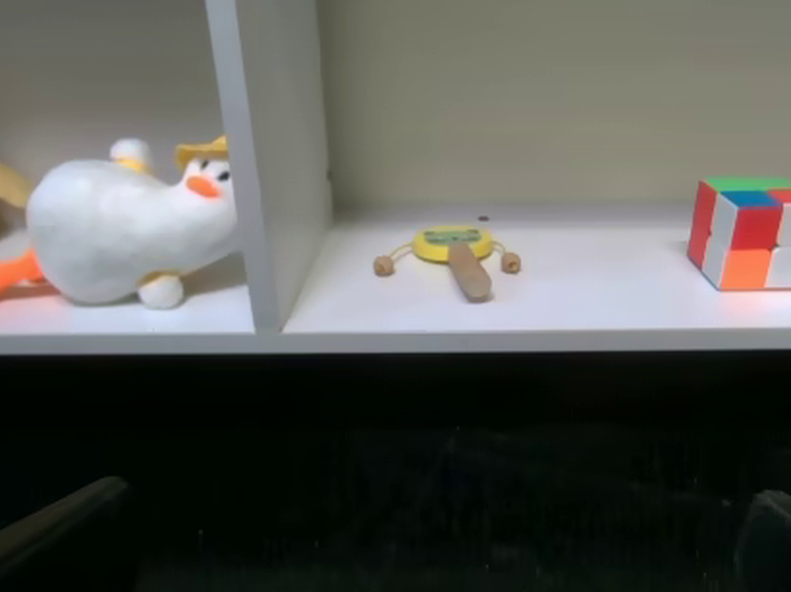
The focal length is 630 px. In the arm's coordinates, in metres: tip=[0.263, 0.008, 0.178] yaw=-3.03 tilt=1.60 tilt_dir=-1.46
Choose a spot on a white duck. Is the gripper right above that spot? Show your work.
White duck: pixel (116, 234)
Spot straight below the gripper: below the image
Gap right in the image ≈ -0.172 m
Gap up in the image ≈ 0.228 m
Image right, in the arm's axes = (cos(yaw), sin(yaw)) = (cos(-3.03), sin(-3.03)) = (-0.994, -0.111)
Image up, in the arm's axes = (-sin(yaw), cos(yaw)) = (0.111, -0.994)
Move = gap right × image right + gap up × image up = -0.172 × (-0.994, -0.111) + 0.228 × (0.111, -0.994) = (0.196, -0.208) m
New position = tip + move = (0.263, 0.008) + (0.196, -0.208) = (0.459, -0.200) m
Distance to move = √(0.196² + (-0.208)²) = 0.286 m
Lined up (within 0.02 m)? 0.286 ≥ 0.02, so no
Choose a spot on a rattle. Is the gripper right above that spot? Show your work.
Rattle: pixel (454, 255)
Spot straight below the gripper: below the image
Gap right in the image ≈ 0.001 m
Gap up in the image ≈ 0.281 m
Image right, in the arm's axes = (cos(yaw), sin(yaw)) = (cos(-3.03), sin(-3.03)) = (-0.994, -0.111)
Image up, in the arm's axes = (-sin(yaw), cos(yaw)) = (0.111, -0.994)
Move = gap right × image right + gap up × image up = 0.001 × (-0.994, -0.111) + 0.281 × (0.111, -0.994) = (0.030, -0.279) m
New position = tip + move = (0.263, 0.008) + (0.030, -0.279) = (0.293, -0.271) m
Distance to move = √(0.030² + (-0.279)²) = 0.281 m
Lined up (within 0.02 m)? 0.281 ≥ 0.02, so no
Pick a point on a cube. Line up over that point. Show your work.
Cube: pixel (759, 234)
Spot straight below the gripper: below the image
Gap right in the image ≈ 0.163 m
Gap up in the image ≈ 0.239 m
Image right, in the arm's axes = (cos(yaw), sin(yaw)) = (cos(-3.03), sin(-3.03)) = (-0.994, -0.111)
Image up, in the arm's axes = (-sin(yaw), cos(yaw)) = (0.111, -0.994)
Move = gap right × image right + gap up × image up = 0.163 × (-0.994, -0.111) + 0.239 × (0.111, -0.994) = (-0.135, -0.256) m
New position = tip + move = (0.263, 0.008) + (-0.135, -0.256) = (0.128, -0.248) m
Distance to move = √((-0.135)² + (-0.256)²) = 0.289 m
Lined up already (within 0.02 m)? 0.289 ≥ 0.02, so no
